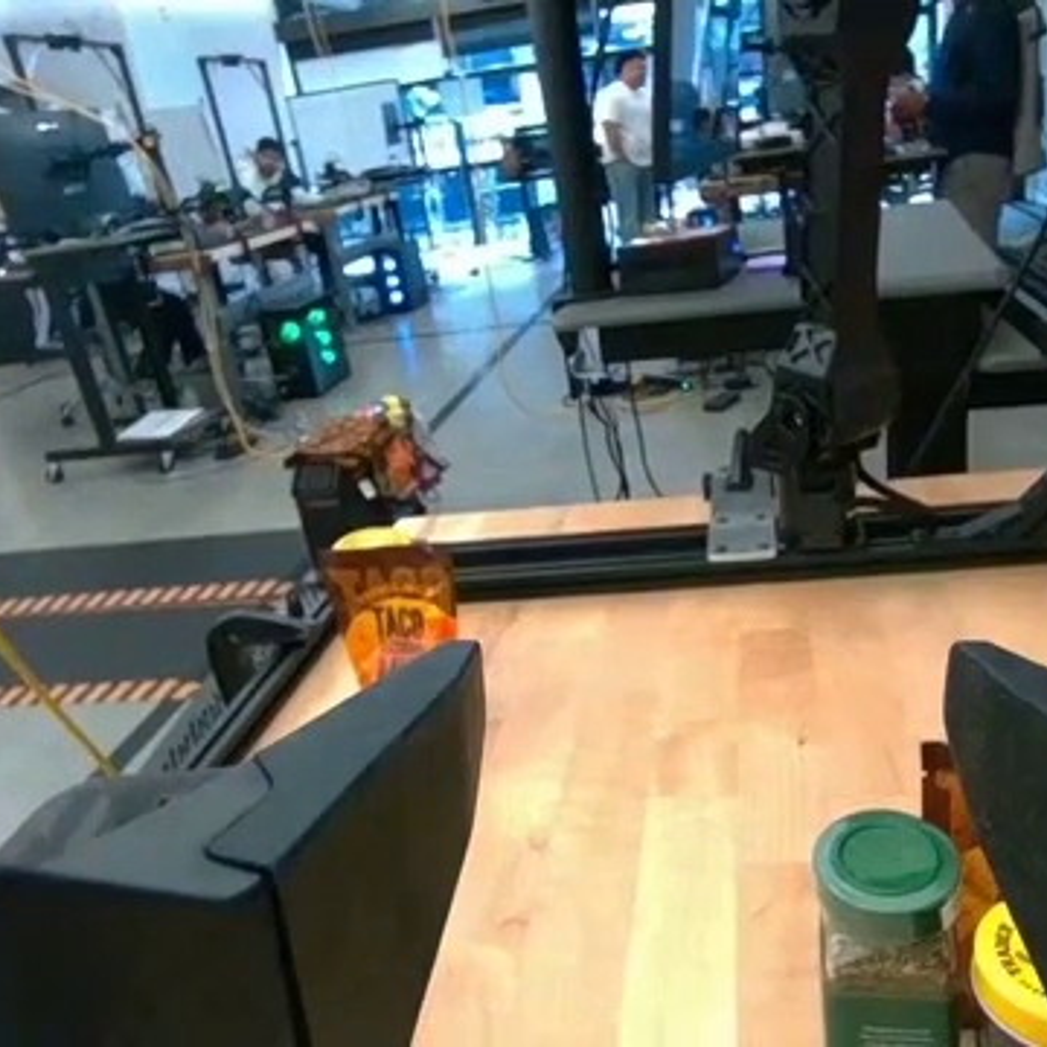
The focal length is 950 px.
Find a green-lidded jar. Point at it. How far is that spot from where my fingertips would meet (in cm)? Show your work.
Where the fingertips would meet: at (718, 697), depth: about 11.0 cm
Green-lidded jar: at (885, 859), depth: about 29.1 cm
Forward = object depth - fingertip depth = 29.1 - 11.0 = 18.1 cm
Right of the fingertips: about 6.9 cm
Down from the fingertips: about 8.2 cm
Distance = sqrt(forward^2 + right^2 + down^2) = sqrt(18.1^2 + 6.9^2 + 8.2^2) = 21.0 cm
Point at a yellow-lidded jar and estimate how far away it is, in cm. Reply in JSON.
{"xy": [1001, 1001], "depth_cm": 24.6}
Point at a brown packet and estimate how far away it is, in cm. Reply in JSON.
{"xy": [394, 580], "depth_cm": 54.1}
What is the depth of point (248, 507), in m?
3.819
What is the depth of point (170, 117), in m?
4.778
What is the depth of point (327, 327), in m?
5.111
